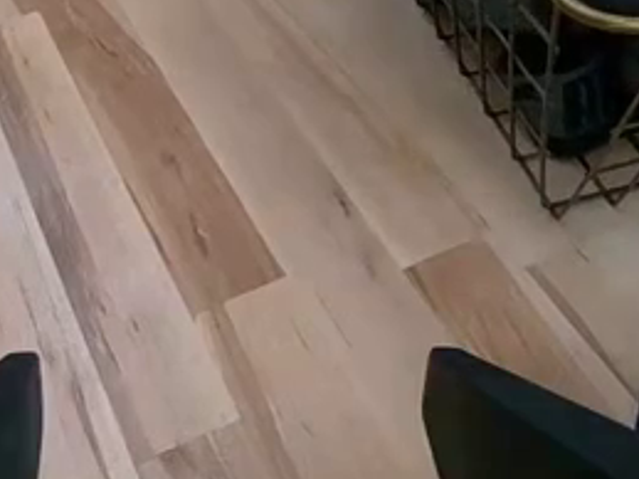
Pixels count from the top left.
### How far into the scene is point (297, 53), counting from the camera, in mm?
roughly 428 mm

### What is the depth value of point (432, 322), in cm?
roughly 33.5 cm

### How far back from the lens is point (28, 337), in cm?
roughly 32.4 cm

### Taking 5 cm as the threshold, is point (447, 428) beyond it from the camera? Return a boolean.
true

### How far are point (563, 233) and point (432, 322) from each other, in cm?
roughly 7.3 cm

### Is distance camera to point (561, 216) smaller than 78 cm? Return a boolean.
true

